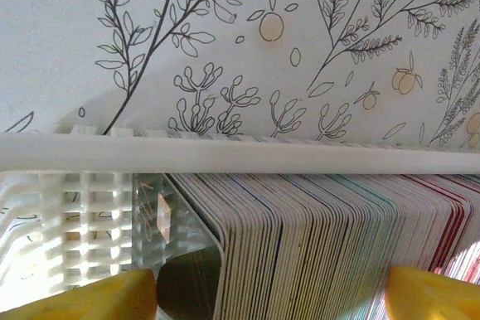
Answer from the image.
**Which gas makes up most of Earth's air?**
Nitrogen

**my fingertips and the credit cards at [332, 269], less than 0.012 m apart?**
no

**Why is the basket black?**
The basket isn't black; it's white.

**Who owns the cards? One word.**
Unknown

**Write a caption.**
A tightly packed row of thin cards stands in a white basket against a botanical-patterned background.

